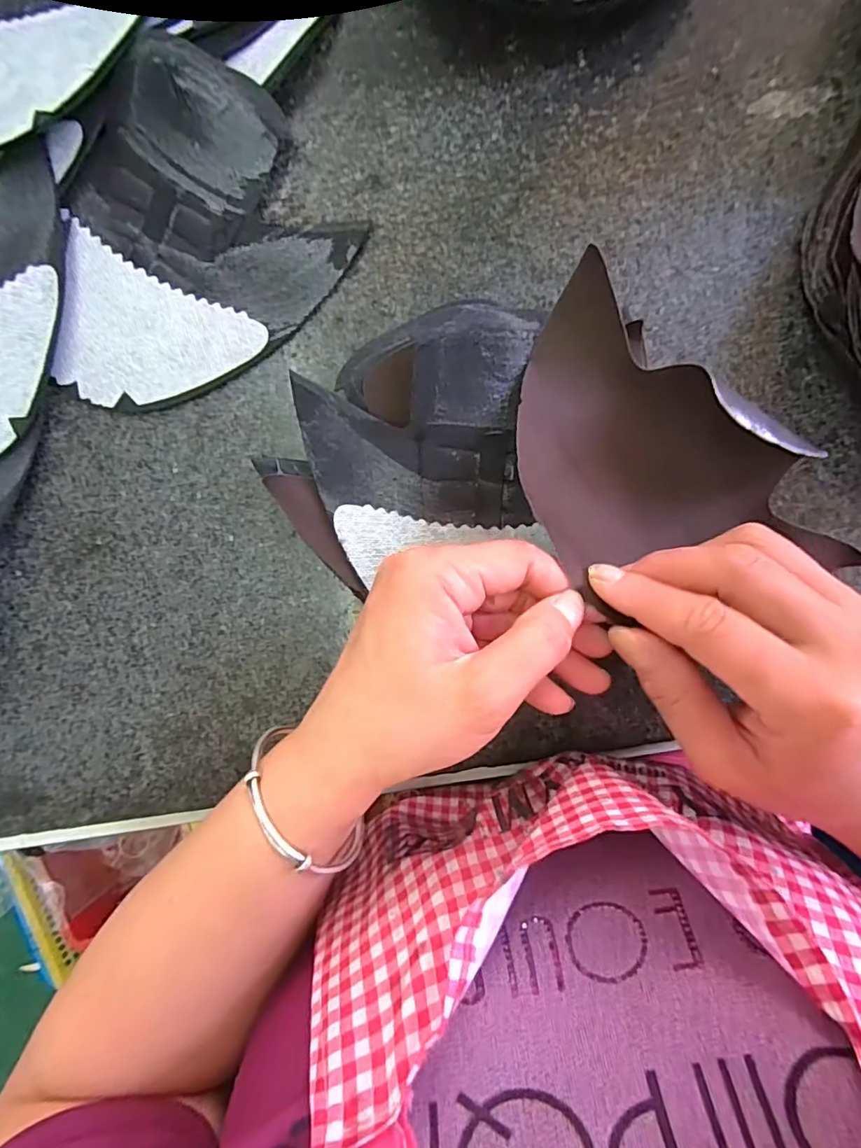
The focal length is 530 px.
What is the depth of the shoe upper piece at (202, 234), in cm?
26.7
